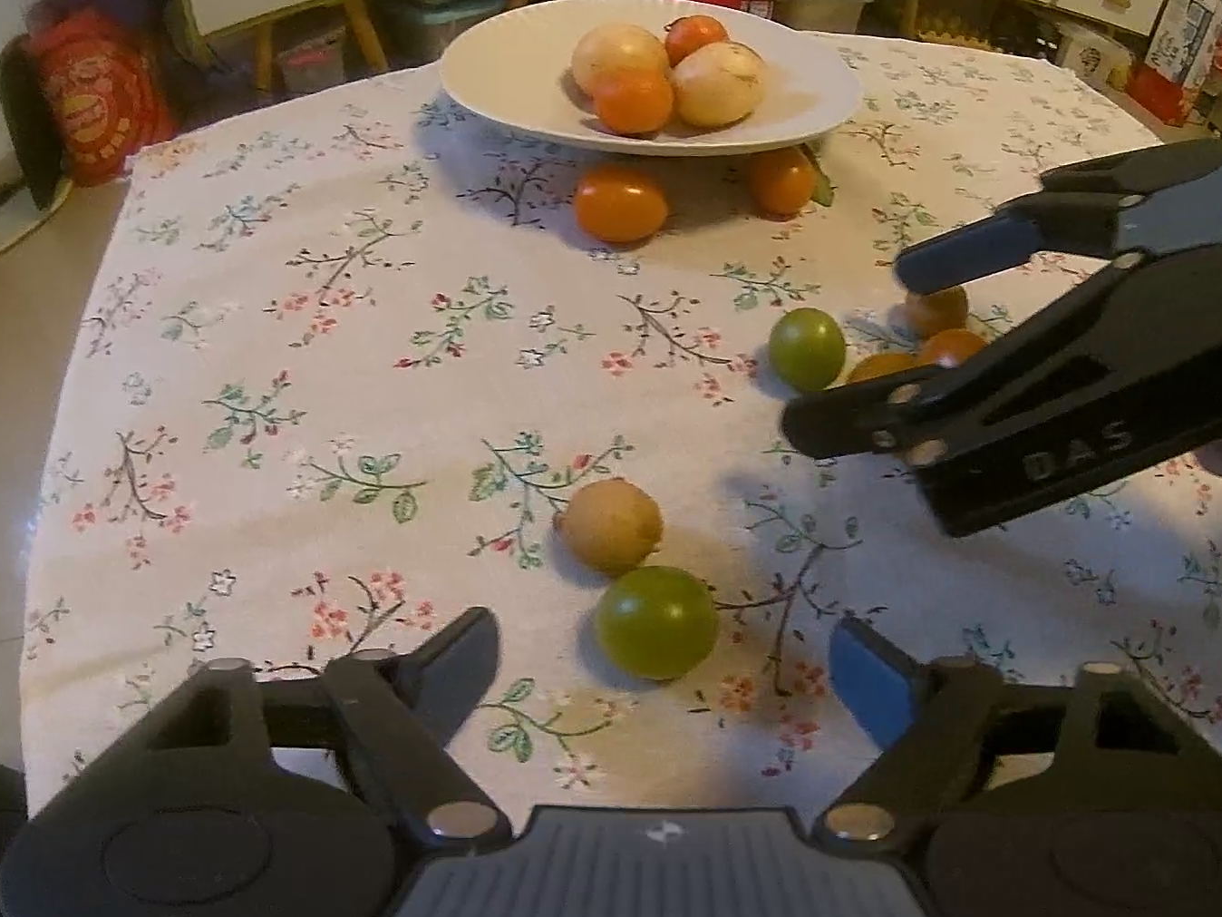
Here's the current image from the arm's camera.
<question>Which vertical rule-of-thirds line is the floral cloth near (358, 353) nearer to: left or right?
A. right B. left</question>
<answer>B.</answer>
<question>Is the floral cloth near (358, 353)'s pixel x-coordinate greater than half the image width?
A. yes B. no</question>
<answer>B.</answer>
